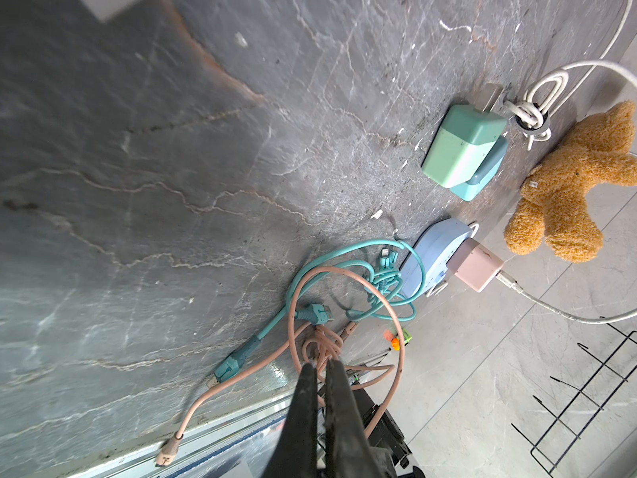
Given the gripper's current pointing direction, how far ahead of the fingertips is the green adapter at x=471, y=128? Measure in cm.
about 11.0 cm

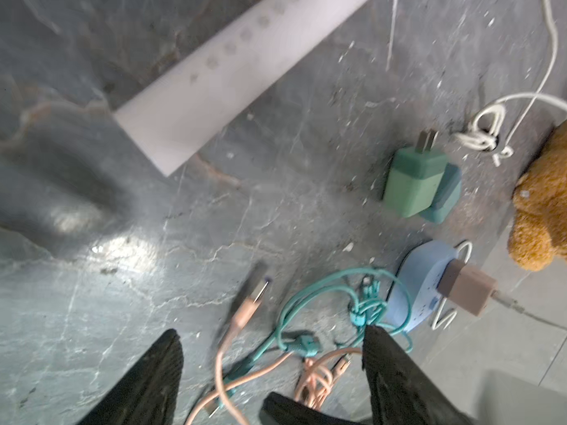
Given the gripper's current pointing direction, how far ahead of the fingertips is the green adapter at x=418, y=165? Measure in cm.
about 12.5 cm

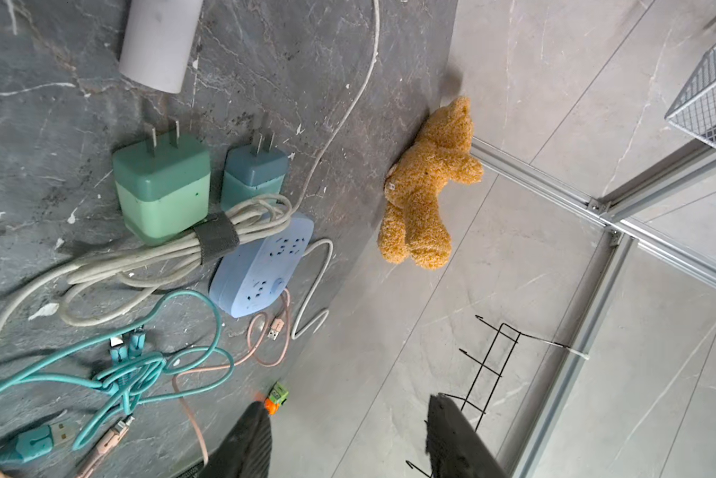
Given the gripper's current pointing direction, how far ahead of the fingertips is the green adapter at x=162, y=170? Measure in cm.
about 10.2 cm

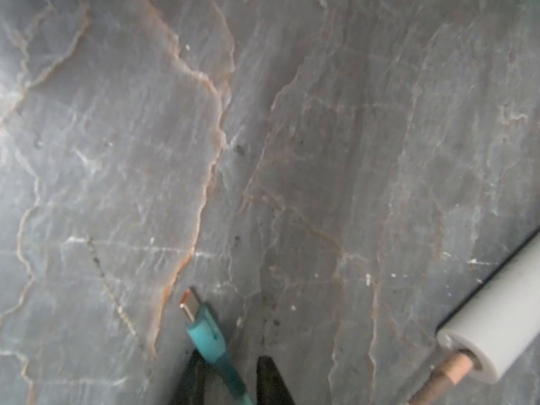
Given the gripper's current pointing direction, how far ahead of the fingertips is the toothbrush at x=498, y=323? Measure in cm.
about 2.3 cm

